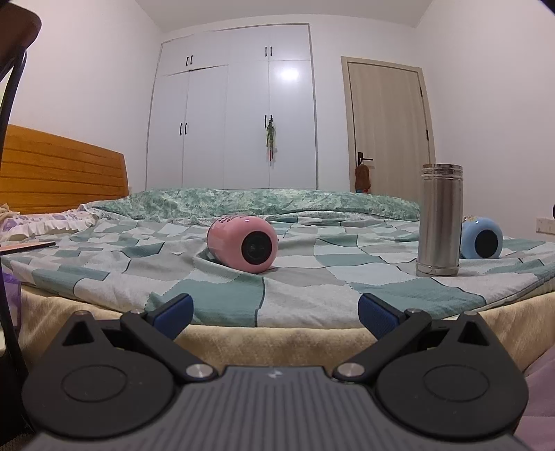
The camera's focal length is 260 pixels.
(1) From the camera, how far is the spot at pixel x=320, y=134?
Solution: Roughly 2.201 metres
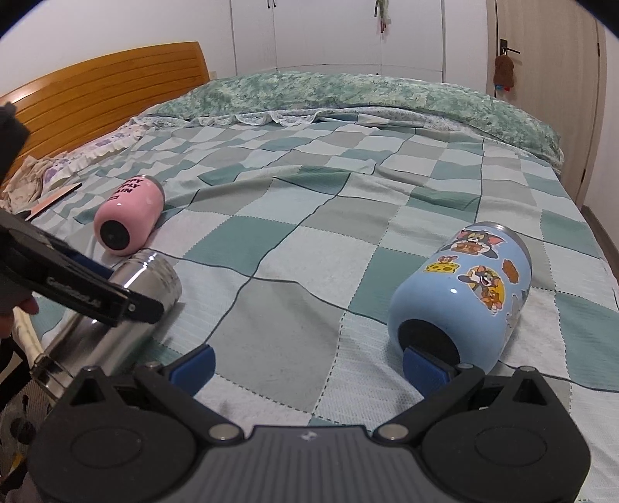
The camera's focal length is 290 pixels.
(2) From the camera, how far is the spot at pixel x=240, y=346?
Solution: Roughly 0.203 metres
